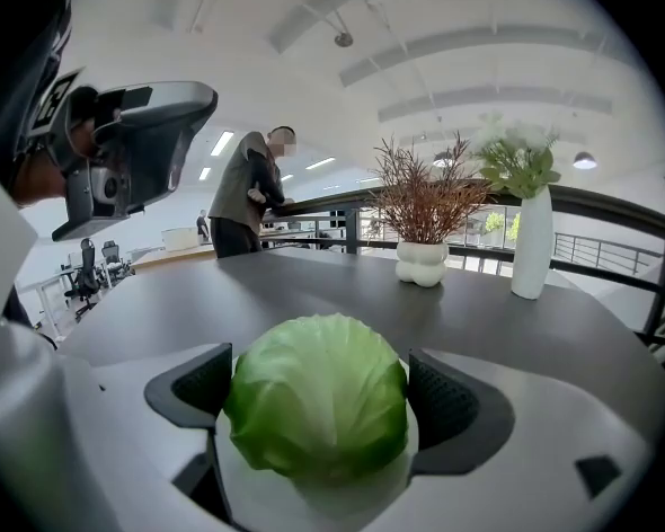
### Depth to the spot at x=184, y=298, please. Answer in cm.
29

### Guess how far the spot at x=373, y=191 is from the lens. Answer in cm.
69

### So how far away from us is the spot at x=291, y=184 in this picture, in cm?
643

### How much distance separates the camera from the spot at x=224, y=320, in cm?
22

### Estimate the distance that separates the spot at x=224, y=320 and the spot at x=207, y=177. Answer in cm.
750

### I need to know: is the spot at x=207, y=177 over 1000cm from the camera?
No.

